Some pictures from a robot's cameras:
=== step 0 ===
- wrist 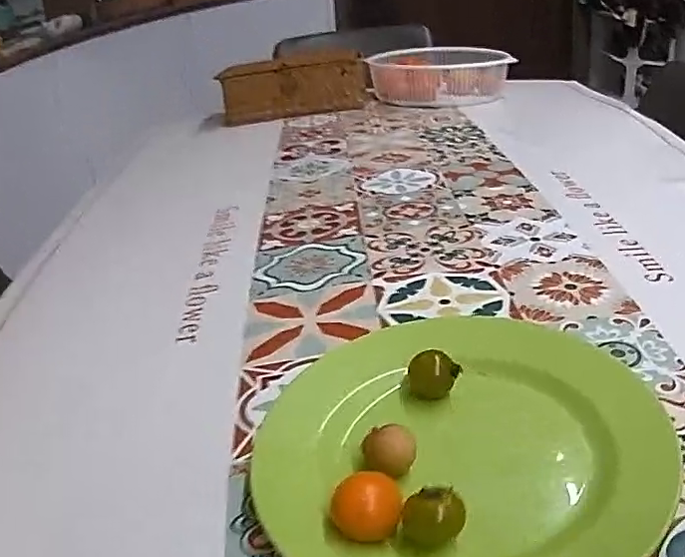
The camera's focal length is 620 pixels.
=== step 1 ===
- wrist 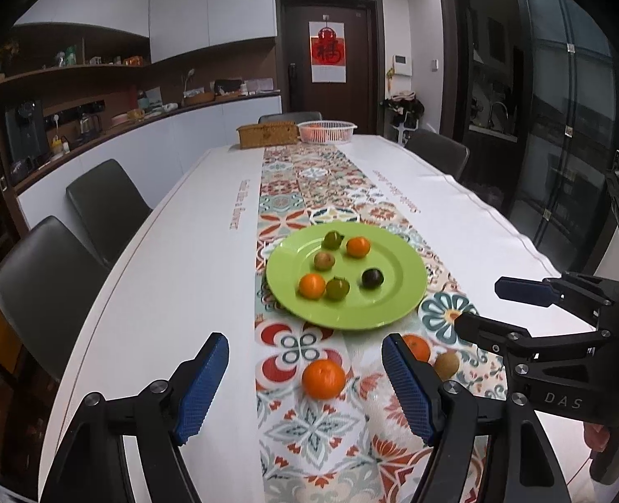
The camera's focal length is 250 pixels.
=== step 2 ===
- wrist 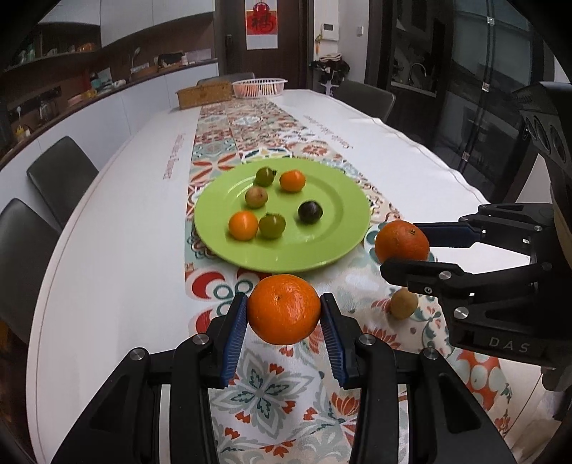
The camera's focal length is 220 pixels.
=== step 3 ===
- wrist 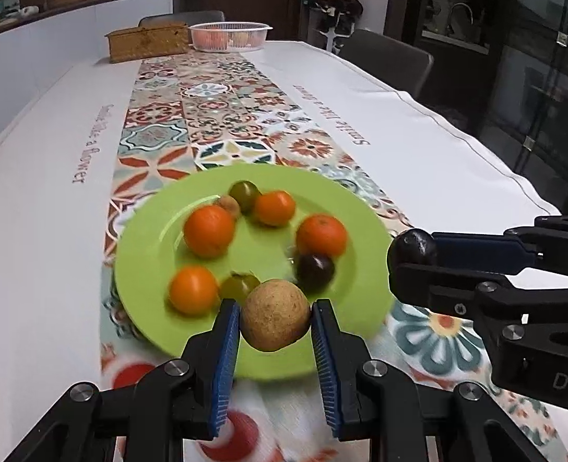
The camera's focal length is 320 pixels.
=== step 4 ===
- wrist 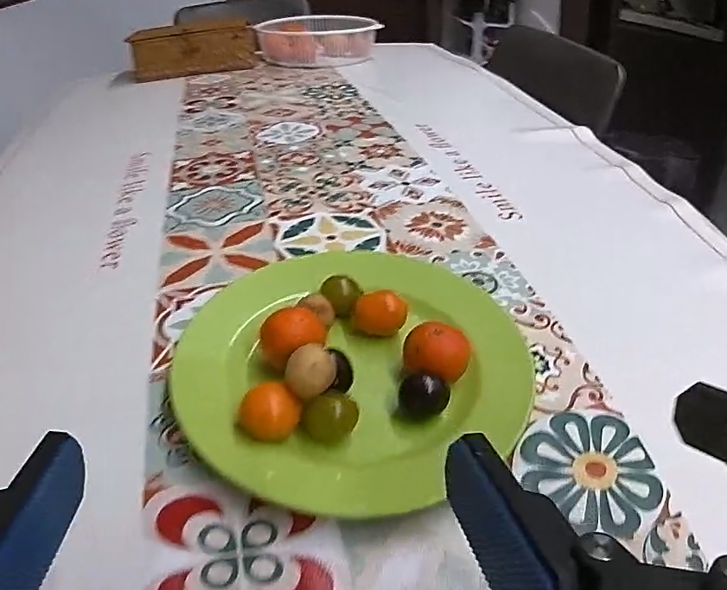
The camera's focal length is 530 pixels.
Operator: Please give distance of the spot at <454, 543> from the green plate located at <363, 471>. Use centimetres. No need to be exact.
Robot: 6
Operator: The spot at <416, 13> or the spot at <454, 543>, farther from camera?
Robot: spot at <416, 13>
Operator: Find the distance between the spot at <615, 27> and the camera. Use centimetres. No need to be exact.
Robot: 172
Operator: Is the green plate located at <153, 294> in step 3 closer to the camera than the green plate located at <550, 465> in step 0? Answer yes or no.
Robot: yes
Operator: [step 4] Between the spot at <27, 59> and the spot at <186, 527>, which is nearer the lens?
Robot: spot at <186, 527>
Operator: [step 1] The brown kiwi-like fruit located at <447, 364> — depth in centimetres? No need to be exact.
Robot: 21
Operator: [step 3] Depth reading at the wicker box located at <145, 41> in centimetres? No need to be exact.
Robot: 78
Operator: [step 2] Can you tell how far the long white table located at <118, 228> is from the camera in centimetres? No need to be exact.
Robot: 27
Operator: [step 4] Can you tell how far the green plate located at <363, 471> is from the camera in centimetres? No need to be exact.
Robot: 26
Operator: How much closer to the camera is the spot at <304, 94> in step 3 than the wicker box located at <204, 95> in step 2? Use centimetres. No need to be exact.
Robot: 21
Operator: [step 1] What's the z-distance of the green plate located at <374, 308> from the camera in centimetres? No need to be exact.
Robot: 28
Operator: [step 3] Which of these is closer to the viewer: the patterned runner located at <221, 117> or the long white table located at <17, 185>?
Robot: long white table
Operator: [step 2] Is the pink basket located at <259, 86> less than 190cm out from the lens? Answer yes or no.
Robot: yes
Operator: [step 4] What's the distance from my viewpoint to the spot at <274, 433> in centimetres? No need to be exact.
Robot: 27
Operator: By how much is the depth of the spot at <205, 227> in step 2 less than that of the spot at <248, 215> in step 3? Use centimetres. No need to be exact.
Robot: 5
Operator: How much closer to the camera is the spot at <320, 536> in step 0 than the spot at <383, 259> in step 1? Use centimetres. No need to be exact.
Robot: 11
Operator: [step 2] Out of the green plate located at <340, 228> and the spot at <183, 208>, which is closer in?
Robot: green plate located at <340, 228>
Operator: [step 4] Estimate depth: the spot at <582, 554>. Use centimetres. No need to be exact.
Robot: 8
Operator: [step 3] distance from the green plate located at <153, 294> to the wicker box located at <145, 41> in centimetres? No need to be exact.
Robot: 90
